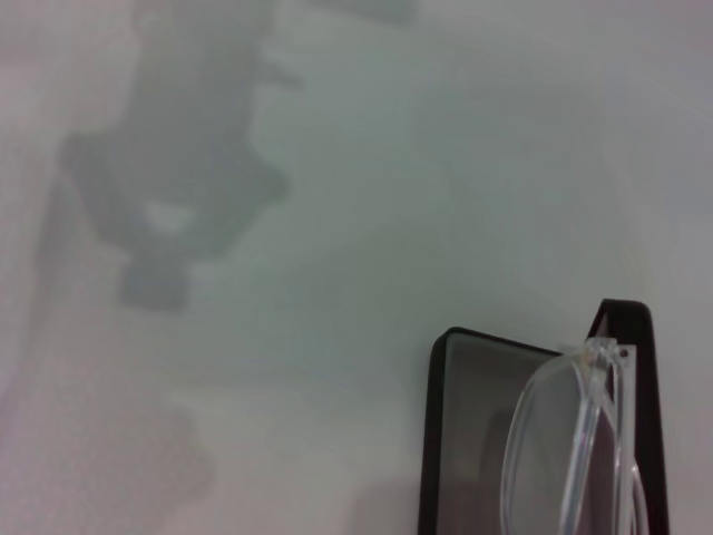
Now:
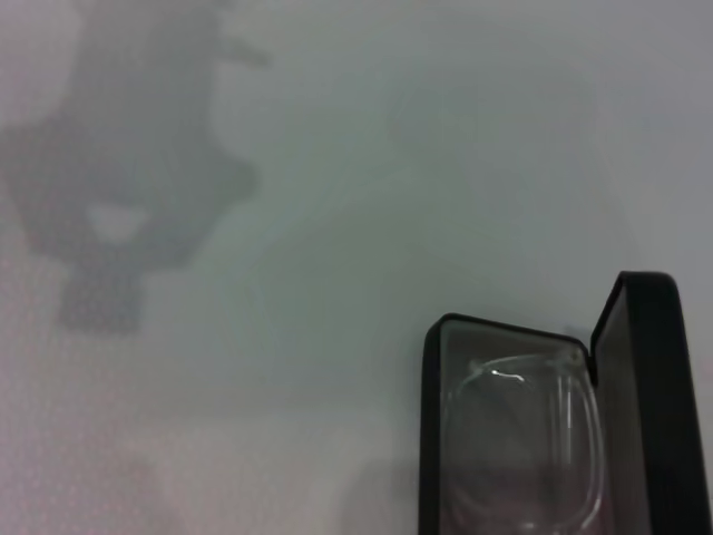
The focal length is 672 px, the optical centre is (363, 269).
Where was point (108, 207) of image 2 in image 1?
[155, 213]
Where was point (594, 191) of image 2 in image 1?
[597, 218]
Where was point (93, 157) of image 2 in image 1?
[143, 167]
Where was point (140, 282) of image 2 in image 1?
[181, 282]
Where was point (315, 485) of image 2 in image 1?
[327, 472]
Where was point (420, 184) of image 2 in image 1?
[436, 205]
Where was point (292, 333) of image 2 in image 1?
[313, 335]
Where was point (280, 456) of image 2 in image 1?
[297, 444]
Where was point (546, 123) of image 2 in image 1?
[556, 153]
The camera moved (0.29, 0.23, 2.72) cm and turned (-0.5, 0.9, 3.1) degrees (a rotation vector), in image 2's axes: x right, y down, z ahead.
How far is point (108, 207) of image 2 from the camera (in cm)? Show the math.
In image 1: (155, 213)
Lens distortion: small
Without the rotation = (155, 213) rotated by (0.5, -0.9, -3.1) degrees = (140, 218)
Parallax in x = 140 - 108 = 32 px
Pixels from centre = 140 - 363 = -223 px
Depth = (focal length × move right - pixels from centre × move ahead) / parallax = (672 × 0.29 - (-223) × 2.72) / 32 = (194.88 - (-606.56)) / 32 = 801.44 / 32 = 25.0 cm
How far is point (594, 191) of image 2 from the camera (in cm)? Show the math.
In image 1: (597, 218)
Lens distortion: small
Without the rotation = (597, 218) rotated by (0.5, -0.9, -3.1) degrees = (582, 200)
Parallax in x = 582 - 594 = -12 px
Pixels from centre = 582 - 363 = 219 px
Depth = (focal length × move right - pixels from centre × move ahead) / parallax = (672 × 0.29 - 219 × 2.72) / (-12) = (194.88 - 595.68) / (-12) = -400.8 / (-12) = 33.4 cm
